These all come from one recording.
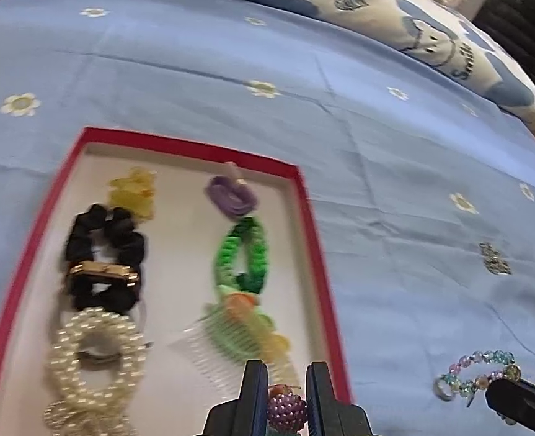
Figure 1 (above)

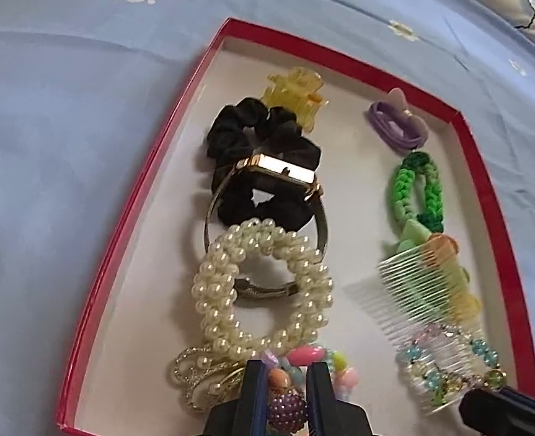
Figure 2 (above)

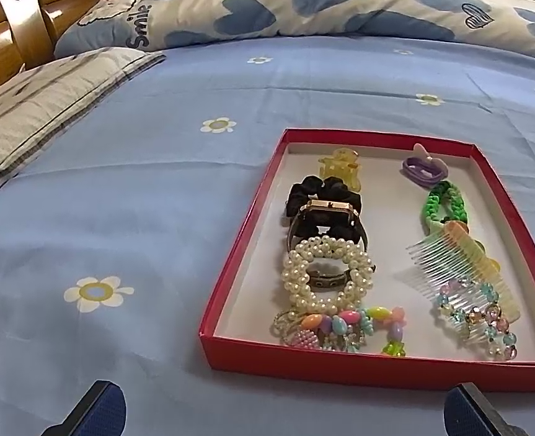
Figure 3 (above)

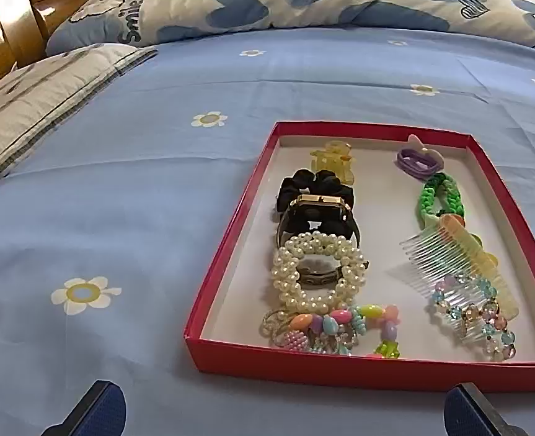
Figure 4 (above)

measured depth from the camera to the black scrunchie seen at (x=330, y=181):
301 mm.
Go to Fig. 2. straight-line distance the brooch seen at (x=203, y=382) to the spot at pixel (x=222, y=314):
26 mm.
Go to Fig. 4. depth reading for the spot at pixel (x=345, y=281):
217 mm.
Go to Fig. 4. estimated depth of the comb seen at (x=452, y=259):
231 mm.
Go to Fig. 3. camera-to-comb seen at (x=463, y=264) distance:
235 mm.
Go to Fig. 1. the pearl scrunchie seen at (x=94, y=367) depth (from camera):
193 mm.
